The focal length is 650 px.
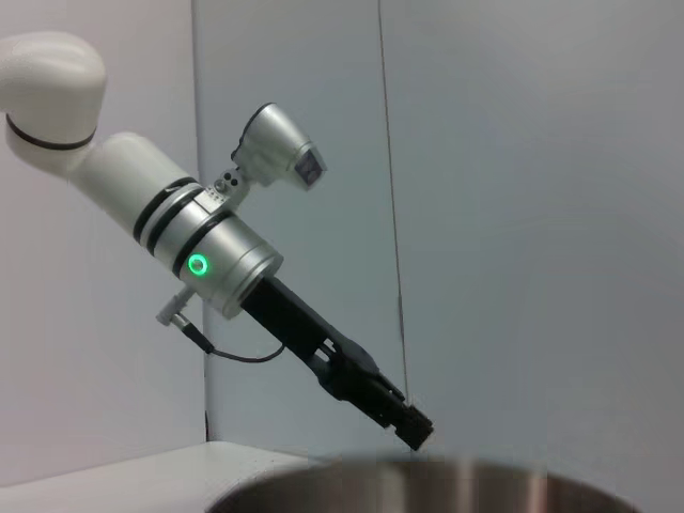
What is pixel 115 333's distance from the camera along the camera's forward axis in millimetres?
890

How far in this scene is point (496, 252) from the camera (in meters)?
0.65

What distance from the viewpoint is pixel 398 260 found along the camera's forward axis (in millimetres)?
735

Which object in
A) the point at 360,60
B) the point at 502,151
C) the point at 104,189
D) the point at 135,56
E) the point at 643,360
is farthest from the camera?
the point at 135,56

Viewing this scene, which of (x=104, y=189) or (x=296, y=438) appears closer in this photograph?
(x=104, y=189)

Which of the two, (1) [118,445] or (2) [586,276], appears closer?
(2) [586,276]

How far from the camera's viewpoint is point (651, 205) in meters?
0.54

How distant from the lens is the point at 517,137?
628 millimetres

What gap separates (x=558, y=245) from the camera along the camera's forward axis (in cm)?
60.0

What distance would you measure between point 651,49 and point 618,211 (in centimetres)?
13.5

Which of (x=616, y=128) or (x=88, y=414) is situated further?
(x=88, y=414)

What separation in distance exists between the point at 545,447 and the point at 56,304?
610 millimetres

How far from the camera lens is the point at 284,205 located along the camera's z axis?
0.87m

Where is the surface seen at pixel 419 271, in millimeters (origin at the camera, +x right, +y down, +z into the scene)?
(77, 15, 712)

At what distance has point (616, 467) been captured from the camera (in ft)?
1.85

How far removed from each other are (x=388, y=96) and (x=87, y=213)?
0.43 metres

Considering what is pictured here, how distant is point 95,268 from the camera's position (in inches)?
34.36

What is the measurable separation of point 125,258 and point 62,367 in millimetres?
166

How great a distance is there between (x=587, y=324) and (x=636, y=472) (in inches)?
5.10

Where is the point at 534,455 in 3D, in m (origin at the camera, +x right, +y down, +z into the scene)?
(0.176, 0.187, 0.617)

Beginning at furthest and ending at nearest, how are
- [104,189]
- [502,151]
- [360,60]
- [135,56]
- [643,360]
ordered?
[135,56] > [360,60] > [502,151] > [643,360] > [104,189]

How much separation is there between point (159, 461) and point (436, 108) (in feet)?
1.92

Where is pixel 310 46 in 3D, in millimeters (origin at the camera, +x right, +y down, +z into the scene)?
(-50, -273, 838)
